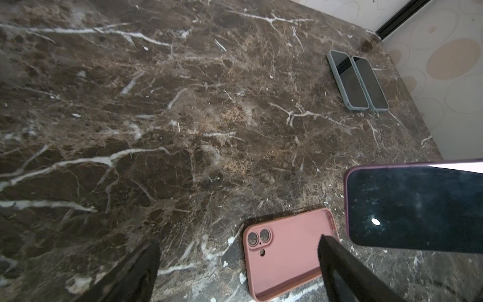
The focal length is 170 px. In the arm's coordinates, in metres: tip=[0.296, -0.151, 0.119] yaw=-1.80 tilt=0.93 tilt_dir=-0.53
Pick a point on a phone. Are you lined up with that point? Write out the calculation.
Phone: at (415, 208)
Going straight down, the gripper lands at: (200, 238)
Gap right in the picture ≈ 0.151 m
Gap up in the picture ≈ 0.023 m
Picture right, in the arm's axes = (cos(yaw), sin(yaw)) = (cos(-1.80), sin(-1.80)) = (-0.227, -0.974)
Picture up, in the arm's axes = (-sin(yaw), cos(yaw)) = (0.974, -0.227)
Move = gap right × picture right + gap up × picture up = 0.151 × (-0.227, -0.974) + 0.023 × (0.974, -0.227) = (-0.012, -0.152) m
Goal = tip + move = (0.296, -0.151) + (-0.012, -0.152) = (0.284, -0.303) m
Length of the move = √((-0.012)² + (-0.152)²) = 0.152 m
Lined up (within 0.02 m)? 0.152 ≥ 0.02, so no
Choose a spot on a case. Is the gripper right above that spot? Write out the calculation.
Case: at (287, 251)
Going straight down, the gripper lands at: (200, 238)
Gap right in the picture ≈ 0.114 m
Gap up in the picture ≈ -0.015 m
Picture right, in the arm's axes = (cos(yaw), sin(yaw)) = (cos(-1.80), sin(-1.80)) = (-0.227, -0.974)
Picture up, in the arm's axes = (-sin(yaw), cos(yaw)) = (0.974, -0.227)
Move = gap right × picture right + gap up × picture up = 0.114 × (-0.227, -0.974) + (-0.015) × (0.974, -0.227) = (-0.040, -0.108) m
Goal = tip + move = (0.296, -0.151) + (-0.040, -0.108) = (0.256, -0.259) m
Length of the move = √((-0.040)² + (-0.108)²) = 0.115 m
Lined up (within 0.02 m)? 0.115 ≥ 0.02, so no
